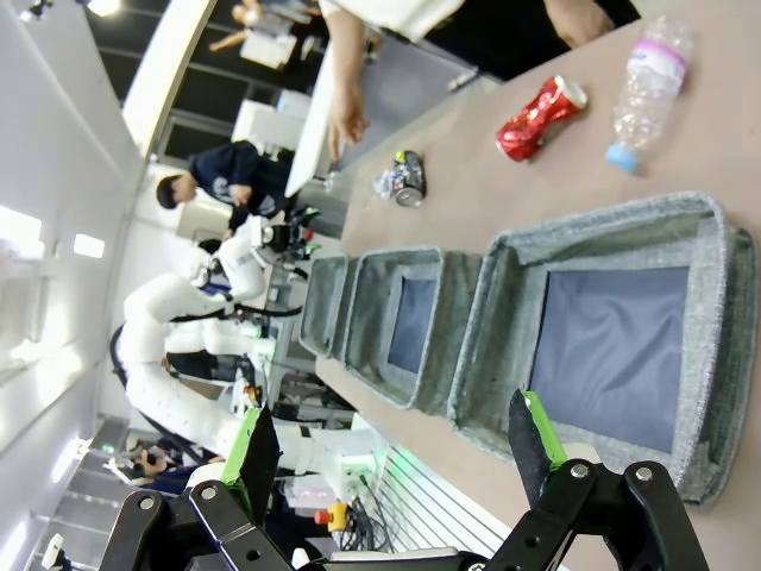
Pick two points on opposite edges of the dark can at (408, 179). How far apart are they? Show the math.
Actual span ≈ 6.0 cm
Endpoints: (392, 179), (423, 179)
Apparent span = 423 - 392 = 31 px
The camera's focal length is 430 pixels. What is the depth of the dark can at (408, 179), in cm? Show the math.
Distance = focal length · actual span / apparent span = 430 · 6.0 / 31 = 83.2 cm
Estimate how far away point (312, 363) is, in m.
2.567
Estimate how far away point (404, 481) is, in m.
0.919
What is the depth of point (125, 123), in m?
4.032
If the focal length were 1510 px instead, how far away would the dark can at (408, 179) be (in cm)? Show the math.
Distance = focal length · actual span / apparent span = 1510 · 6.0 / 31 = 292.3 cm
